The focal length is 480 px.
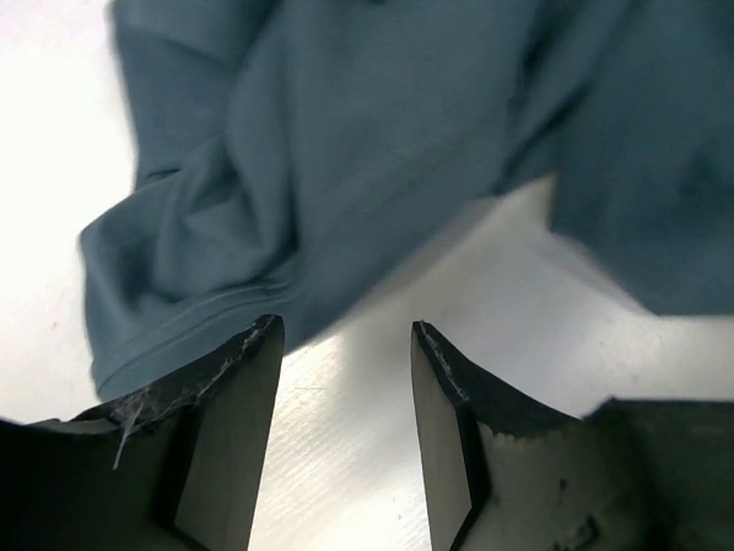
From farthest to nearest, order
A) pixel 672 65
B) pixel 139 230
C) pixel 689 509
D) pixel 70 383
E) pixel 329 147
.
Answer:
pixel 70 383 → pixel 139 230 → pixel 672 65 → pixel 329 147 → pixel 689 509

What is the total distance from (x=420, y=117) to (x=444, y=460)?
10.2 cm

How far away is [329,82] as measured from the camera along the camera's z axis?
14.4 cm

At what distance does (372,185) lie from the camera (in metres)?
0.152

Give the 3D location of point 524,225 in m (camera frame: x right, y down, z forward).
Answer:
(0.074, -0.024, 0.226)

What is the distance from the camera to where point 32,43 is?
253 millimetres

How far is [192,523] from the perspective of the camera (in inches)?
3.04

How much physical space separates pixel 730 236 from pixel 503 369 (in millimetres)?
107

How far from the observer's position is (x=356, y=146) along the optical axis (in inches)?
5.86

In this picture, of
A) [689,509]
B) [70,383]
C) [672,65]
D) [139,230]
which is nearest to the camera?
[689,509]

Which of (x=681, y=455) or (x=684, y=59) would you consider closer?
(x=681, y=455)

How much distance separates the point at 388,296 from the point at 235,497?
0.456 ft

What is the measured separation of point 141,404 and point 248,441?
0.038 m

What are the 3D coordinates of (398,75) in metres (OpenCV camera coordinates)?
(0.010, -0.061, 0.147)

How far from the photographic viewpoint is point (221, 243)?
0.182m

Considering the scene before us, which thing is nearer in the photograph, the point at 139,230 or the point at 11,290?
the point at 139,230

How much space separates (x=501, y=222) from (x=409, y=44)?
105 millimetres

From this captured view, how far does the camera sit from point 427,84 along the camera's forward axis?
0.147m

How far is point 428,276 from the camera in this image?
229 millimetres

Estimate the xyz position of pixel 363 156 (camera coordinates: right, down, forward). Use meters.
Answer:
(-0.001, -0.037, 0.150)

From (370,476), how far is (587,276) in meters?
0.137

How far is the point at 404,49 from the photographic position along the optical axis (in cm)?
14.7

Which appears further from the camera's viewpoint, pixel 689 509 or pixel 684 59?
pixel 684 59
